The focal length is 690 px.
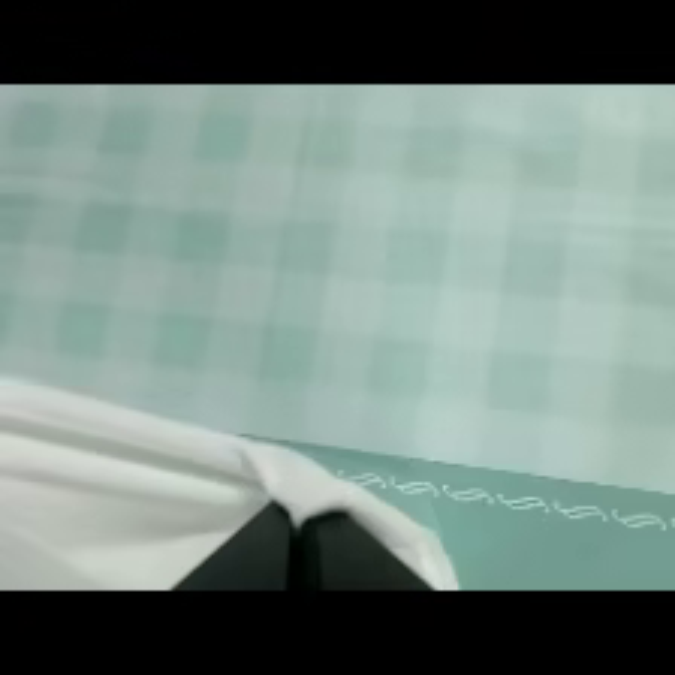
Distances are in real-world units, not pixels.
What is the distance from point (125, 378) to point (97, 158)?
0.597 feet

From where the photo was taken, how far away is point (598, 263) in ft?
1.564

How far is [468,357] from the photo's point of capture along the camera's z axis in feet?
1.565

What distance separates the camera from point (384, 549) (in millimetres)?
151

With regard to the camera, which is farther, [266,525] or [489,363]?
[489,363]

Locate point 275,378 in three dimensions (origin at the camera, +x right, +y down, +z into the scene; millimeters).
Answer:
(-12, 2, 490)

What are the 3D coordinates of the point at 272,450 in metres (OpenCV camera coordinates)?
(-0.014, 0.053, 0.485)

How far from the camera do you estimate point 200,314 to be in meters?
0.508

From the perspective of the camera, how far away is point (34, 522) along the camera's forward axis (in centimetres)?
49.3

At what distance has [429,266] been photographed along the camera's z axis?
49.3cm

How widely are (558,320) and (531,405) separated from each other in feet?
0.204

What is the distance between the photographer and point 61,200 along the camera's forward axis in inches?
21.50

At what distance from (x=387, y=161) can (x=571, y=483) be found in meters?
0.262

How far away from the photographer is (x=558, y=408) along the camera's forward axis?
1.522 ft

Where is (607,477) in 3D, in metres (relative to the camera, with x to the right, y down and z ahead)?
(0.206, 0.067, 0.455)

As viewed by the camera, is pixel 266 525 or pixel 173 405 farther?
pixel 173 405

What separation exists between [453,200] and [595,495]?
226 mm

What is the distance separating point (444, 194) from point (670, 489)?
0.251 m

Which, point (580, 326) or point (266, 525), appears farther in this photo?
point (580, 326)

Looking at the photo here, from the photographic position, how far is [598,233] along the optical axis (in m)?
0.480

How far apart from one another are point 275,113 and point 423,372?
0.760ft
